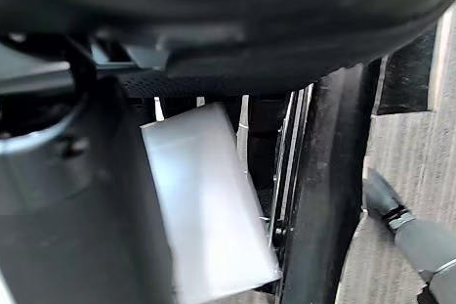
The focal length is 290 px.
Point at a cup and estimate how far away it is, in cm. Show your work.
Pixel: (205, 203)
Edges: (178, 116), (231, 294)
Size in the image = √((231 − 178)² + (294 − 116)²) = 186 px
Real size ≈ 7.0 cm
Distance from the camera = focal length × real size ÷ size in the image = 290 × 7.0 ÷ 186 = 10.9 cm
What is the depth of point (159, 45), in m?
0.050
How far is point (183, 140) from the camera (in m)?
0.111
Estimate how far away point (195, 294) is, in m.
0.103
